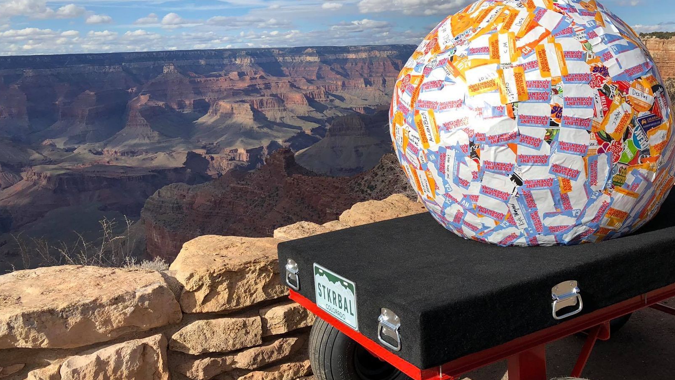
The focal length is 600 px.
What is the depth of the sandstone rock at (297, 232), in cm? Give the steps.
Endpoints: (273, 236), (323, 225)
Physical size ≈ 33.4 cm
Size in the image = √((323 − 273)² + (236 − 225)²) = 51 px
Depth = focal length × physical size ÷ size in the image = 600 × 33.4 ÷ 51 = 392.9 cm
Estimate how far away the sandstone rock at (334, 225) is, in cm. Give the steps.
Endpoints: (321, 225), (348, 227)
Physical size ≈ 18.3 cm
Size in the image = √((348 − 321)² + (227 − 225)²) = 27 px
Depth = focal length × physical size ÷ size in the image = 600 × 18.3 ÷ 27 = 406.7 cm
